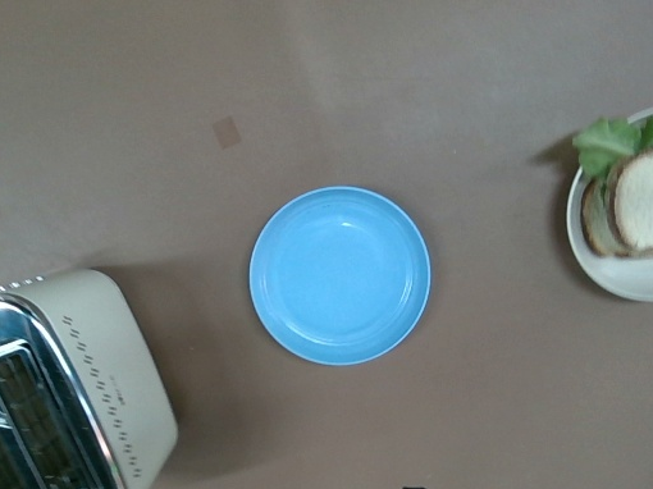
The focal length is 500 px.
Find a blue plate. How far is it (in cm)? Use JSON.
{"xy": [341, 263], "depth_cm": 55.8}
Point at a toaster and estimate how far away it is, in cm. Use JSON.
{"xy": [27, 378], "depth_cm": 42.2}
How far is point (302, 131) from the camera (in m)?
0.539
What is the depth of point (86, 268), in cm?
58.2
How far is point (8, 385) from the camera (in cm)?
42.2
